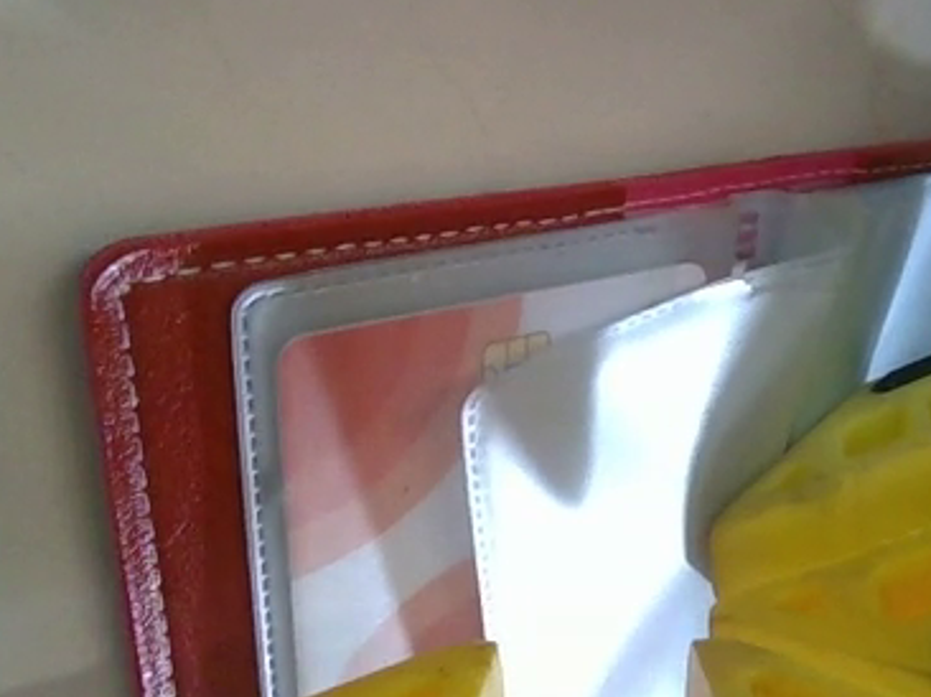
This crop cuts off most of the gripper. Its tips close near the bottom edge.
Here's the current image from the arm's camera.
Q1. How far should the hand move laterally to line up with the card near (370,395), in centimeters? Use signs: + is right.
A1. -2.4

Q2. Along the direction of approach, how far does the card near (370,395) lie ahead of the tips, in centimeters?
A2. 2.3

